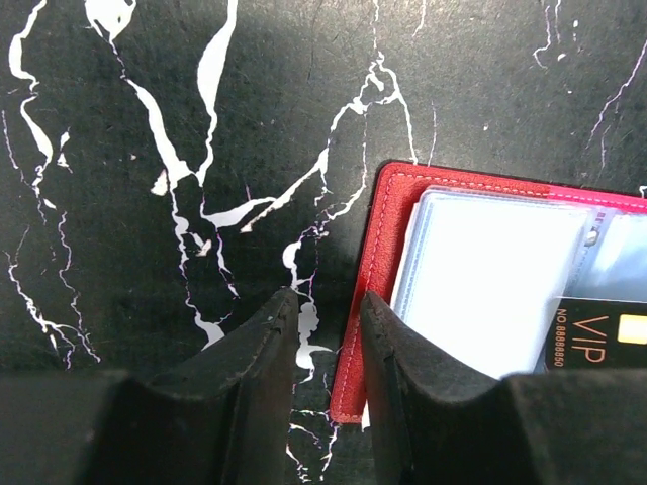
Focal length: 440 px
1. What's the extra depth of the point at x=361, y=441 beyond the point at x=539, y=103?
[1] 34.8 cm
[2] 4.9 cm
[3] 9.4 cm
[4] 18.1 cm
2
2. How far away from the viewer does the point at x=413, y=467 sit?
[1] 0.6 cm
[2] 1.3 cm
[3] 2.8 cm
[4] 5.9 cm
4
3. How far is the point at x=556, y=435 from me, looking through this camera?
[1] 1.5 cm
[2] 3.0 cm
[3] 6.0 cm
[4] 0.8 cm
2
